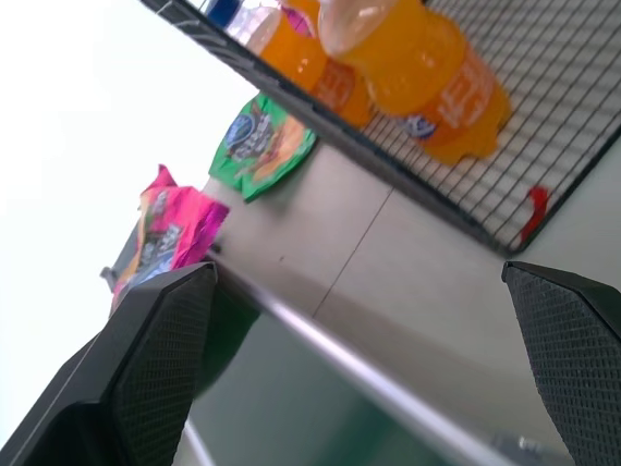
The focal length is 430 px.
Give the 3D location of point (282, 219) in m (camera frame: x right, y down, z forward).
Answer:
(-0.029, -0.014, 0.439)

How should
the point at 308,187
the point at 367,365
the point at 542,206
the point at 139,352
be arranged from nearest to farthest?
the point at 139,352, the point at 367,365, the point at 542,206, the point at 308,187

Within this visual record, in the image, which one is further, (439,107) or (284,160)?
(284,160)

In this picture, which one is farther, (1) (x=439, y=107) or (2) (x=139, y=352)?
(1) (x=439, y=107)

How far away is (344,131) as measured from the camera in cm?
18.0

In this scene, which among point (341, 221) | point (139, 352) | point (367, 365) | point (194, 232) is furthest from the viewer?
point (341, 221)

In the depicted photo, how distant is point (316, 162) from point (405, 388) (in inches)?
11.92

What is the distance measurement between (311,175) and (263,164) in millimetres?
84

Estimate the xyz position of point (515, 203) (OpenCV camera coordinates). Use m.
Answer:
(0.117, -0.017, 0.241)

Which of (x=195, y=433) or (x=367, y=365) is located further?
(x=195, y=433)

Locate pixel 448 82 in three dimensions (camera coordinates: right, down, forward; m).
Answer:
(0.075, -0.082, 0.230)

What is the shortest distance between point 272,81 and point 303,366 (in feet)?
0.442

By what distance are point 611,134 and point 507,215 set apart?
0.065m

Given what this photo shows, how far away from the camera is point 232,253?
1.603ft

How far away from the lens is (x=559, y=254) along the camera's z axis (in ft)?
0.689

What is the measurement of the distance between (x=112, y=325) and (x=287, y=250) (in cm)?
33.4

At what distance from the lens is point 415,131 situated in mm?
257

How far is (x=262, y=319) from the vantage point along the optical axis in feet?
0.842

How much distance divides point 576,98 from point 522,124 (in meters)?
0.032

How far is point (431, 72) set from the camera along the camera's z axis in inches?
8.91

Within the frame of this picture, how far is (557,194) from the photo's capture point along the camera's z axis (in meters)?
0.224

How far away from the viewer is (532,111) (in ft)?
0.857

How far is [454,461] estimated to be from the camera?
0.450 ft
